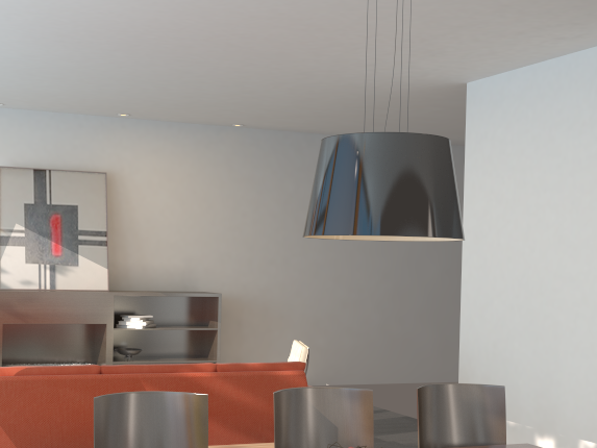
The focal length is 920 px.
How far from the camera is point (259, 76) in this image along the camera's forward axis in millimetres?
8181

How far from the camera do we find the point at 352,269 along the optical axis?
1183cm

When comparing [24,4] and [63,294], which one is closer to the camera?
[24,4]

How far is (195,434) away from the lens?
3.69 m

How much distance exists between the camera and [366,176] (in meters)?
3.10

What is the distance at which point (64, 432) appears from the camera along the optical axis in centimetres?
544

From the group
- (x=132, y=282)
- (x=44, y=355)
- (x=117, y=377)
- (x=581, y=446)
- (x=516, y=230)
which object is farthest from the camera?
(x=132, y=282)

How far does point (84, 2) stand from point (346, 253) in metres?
6.48

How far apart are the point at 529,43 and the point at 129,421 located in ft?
14.9

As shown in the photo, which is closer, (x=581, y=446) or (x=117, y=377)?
(x=117, y=377)

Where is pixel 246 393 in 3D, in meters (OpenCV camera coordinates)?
(-0.34, 1.09, 5.93)

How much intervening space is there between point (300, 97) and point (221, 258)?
2.67 meters

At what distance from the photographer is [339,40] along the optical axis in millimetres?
6862

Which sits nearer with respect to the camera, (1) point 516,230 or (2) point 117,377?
(2) point 117,377

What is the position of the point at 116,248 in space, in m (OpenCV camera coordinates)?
(-2.09, 0.28, 10.48)

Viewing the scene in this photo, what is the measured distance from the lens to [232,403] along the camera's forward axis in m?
5.90

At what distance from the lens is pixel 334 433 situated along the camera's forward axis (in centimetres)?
403

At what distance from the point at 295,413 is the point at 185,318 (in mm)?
6831

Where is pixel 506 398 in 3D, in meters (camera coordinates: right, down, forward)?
(1.70, 1.43, 7.69)

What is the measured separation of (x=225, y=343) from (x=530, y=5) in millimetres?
6230

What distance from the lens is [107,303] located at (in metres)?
9.73

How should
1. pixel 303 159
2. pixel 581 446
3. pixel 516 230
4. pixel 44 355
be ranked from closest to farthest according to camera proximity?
pixel 581 446 < pixel 516 230 < pixel 44 355 < pixel 303 159

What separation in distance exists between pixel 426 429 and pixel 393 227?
4.95 ft
